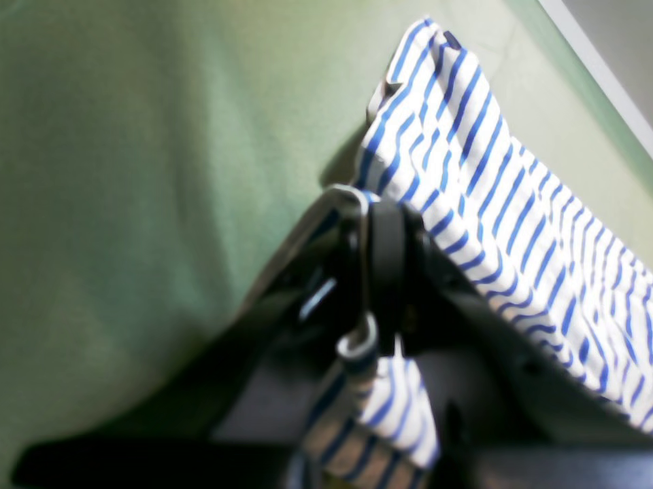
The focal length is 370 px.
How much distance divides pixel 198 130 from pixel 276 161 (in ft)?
0.142

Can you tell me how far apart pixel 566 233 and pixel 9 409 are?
39.1 centimetres

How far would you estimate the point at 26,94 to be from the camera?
0.179 m

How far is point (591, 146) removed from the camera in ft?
1.288

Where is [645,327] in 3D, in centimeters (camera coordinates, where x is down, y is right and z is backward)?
(8.2, 31.3, -32.3)

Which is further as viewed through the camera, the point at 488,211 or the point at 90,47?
the point at 488,211

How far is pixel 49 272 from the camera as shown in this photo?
166 millimetres

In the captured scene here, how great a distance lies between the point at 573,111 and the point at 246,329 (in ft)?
1.556

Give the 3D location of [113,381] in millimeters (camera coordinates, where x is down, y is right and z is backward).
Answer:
(57, -87, -164)

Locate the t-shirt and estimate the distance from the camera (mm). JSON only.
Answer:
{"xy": [508, 225], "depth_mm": 285}

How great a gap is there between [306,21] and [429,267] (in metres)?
0.237

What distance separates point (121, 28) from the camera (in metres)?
0.204

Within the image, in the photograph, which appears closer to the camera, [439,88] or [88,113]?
[88,113]

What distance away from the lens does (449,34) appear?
29.8cm

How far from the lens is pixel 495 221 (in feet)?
0.922

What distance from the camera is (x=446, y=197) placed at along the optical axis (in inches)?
9.32

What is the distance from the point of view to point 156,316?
0.176m

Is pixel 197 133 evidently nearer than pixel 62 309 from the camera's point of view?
No
